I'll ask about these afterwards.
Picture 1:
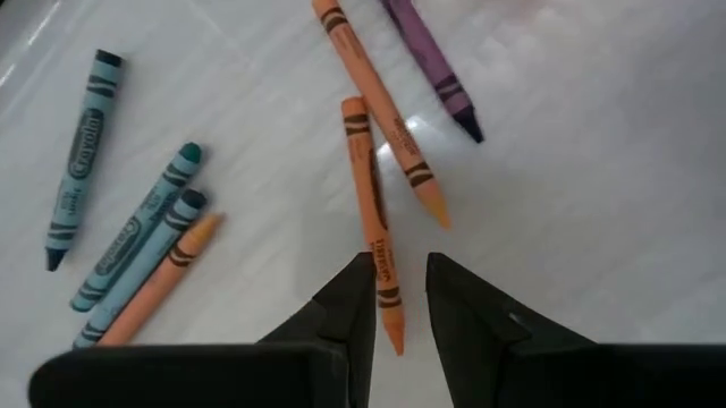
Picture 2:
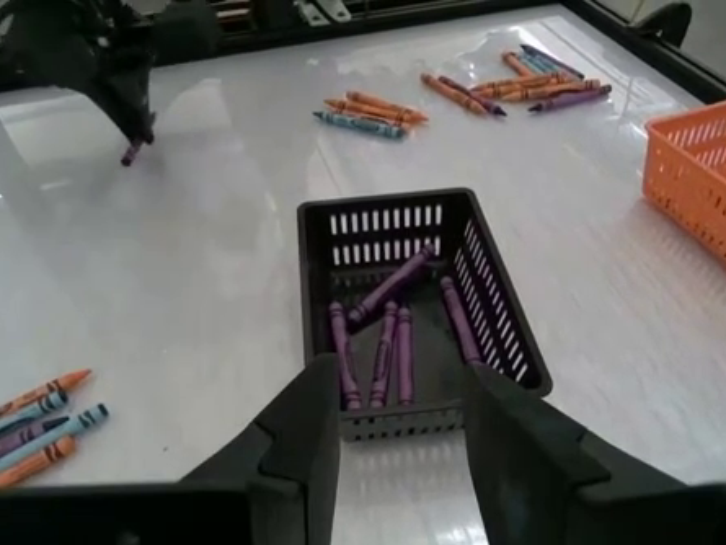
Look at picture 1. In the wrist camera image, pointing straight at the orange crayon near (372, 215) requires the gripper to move up.
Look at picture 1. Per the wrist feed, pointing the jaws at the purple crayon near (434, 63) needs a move up.
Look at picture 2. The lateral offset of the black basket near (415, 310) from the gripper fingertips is 1.1 inches right.
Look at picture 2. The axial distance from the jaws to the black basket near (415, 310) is 8.6 inches.
